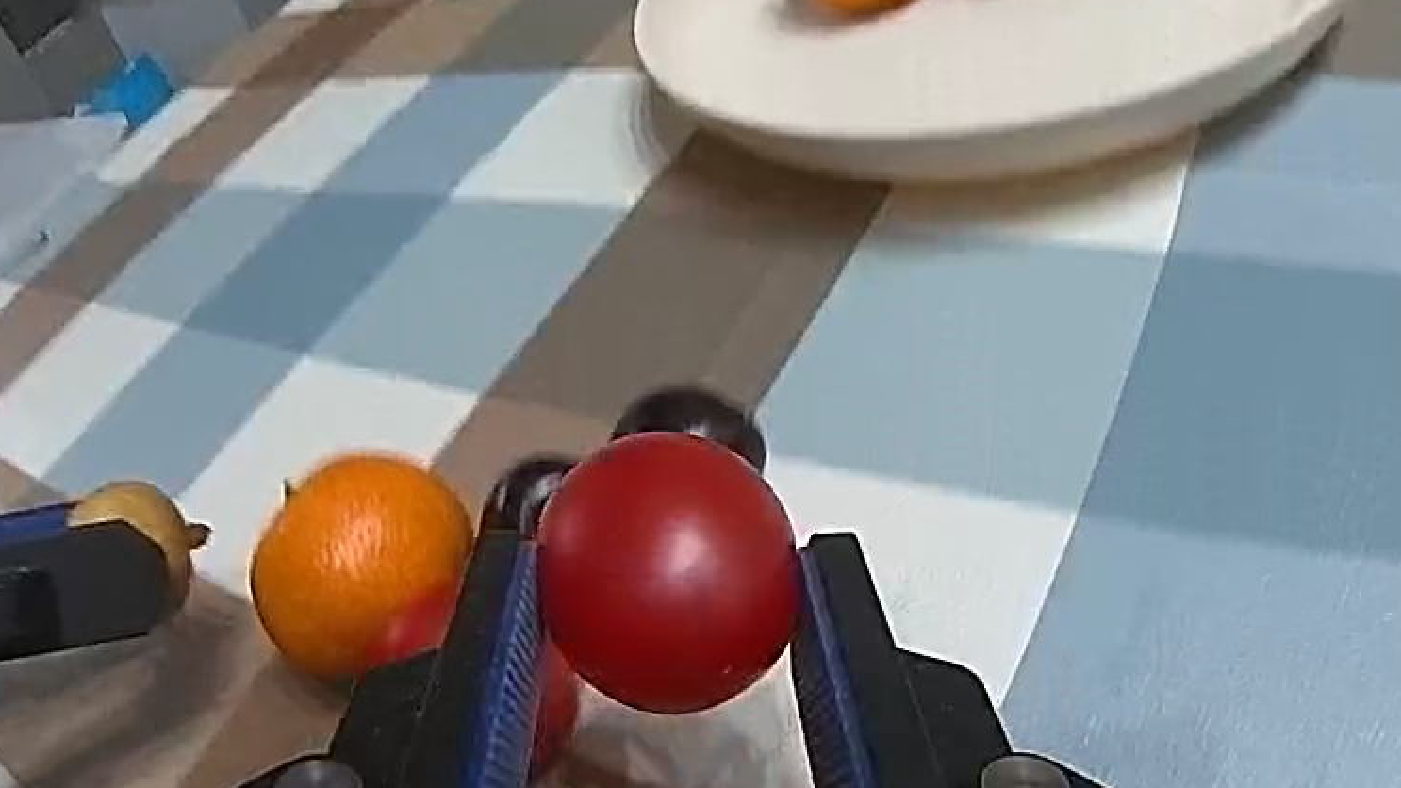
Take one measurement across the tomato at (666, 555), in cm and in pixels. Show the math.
Actual span ~ 3.1 cm
Opposite edges: (658, 433), (677, 711)
Apparent span = sqrt((677 - 658)**2 + (711 - 433)**2) = 279 px
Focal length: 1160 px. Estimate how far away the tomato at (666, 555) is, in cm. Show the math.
Distance from the camera = focal length * actual span / apparent span = 1160 * 3.1 / 279 = 12.9 cm
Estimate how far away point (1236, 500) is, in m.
0.17
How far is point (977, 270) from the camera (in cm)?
23.3
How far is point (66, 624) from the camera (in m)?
0.18
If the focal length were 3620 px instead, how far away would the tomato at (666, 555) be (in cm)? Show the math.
Distance from the camera = focal length * actual span / apparent span = 3620 * 3.1 / 279 = 40.2 cm
